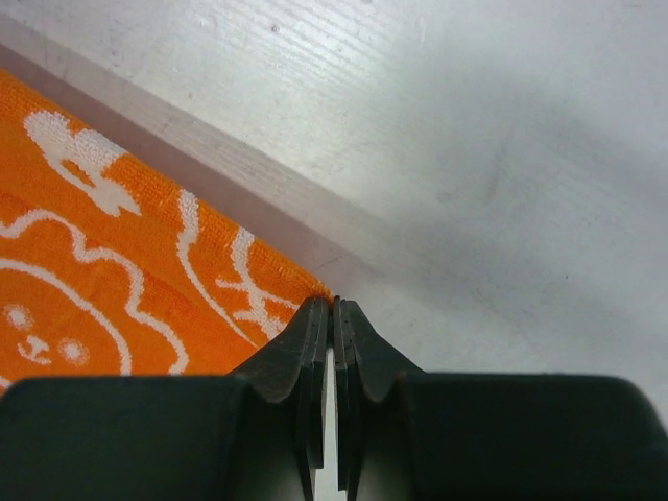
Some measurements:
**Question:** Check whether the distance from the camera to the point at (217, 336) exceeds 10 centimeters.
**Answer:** Yes

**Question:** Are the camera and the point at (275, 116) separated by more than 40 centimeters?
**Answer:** No

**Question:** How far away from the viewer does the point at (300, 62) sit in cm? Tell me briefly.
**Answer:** Roughly 16.6 centimeters.

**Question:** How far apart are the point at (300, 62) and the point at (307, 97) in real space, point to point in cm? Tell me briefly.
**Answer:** 1.4 centimeters

